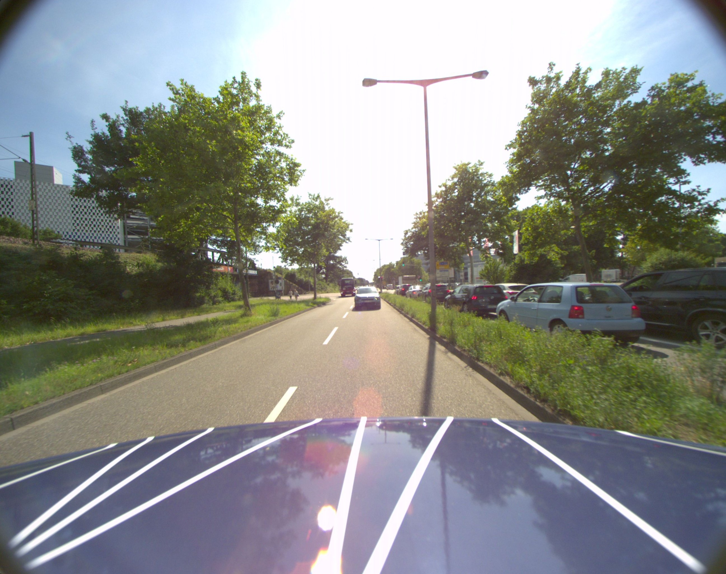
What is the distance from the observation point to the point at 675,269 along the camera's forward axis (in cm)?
1662

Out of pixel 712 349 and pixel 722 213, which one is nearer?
pixel 712 349

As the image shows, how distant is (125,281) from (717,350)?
89.2ft

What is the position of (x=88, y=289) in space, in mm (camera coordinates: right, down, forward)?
(-18443, -29, 17045)

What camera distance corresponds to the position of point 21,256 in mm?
15194

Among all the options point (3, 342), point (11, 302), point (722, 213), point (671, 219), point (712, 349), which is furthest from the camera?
point (11, 302)

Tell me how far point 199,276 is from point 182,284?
247cm

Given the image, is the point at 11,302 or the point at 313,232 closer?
the point at 11,302

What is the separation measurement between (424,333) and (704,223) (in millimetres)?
13642

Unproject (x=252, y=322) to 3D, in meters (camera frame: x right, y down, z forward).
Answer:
(-4.97, 1.44, 11.32)

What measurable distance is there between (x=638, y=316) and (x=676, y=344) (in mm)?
2023

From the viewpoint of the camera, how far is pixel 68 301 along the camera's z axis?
14.1m

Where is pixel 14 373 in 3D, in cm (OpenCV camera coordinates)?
(-673, 161, 490)

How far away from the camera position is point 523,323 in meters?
7.02

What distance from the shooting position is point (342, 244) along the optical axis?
32191 mm

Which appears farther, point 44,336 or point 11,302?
point 11,302

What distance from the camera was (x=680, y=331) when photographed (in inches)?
226

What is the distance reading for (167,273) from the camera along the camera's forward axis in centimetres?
2122

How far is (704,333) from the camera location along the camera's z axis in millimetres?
5411

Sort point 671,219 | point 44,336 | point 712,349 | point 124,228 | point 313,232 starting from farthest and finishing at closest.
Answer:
point 124,228
point 313,232
point 671,219
point 44,336
point 712,349

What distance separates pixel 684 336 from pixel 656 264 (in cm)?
1676

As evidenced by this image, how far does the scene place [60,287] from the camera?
14.3 m

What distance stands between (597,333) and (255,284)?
6200 cm
